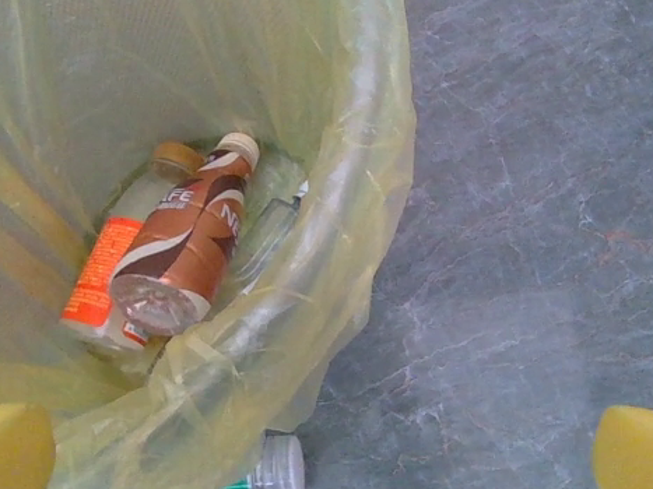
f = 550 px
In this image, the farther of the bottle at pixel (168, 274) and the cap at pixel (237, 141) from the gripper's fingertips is the cap.
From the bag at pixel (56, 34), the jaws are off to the right as seen in the photo.
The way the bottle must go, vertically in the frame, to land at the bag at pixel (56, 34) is up.
